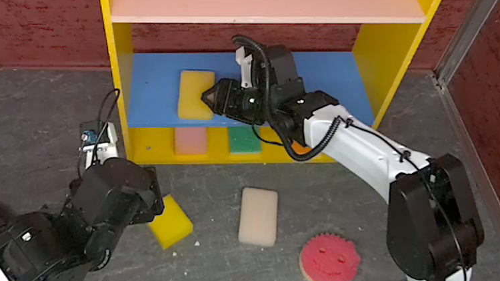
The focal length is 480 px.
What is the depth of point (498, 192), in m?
1.070
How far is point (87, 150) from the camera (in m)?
0.608
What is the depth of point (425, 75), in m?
1.244
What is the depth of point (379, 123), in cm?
95.6
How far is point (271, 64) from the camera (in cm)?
74.8
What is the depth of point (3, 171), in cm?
104.1
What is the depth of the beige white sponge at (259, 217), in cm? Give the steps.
Real span ≈ 12.0 cm
Edges: (259, 188), (259, 246)
Span in the image = 246 - 188 = 58 px
Depth = focal length * real span / span in the image = 480 * 12.0 / 58 = 99.3 cm
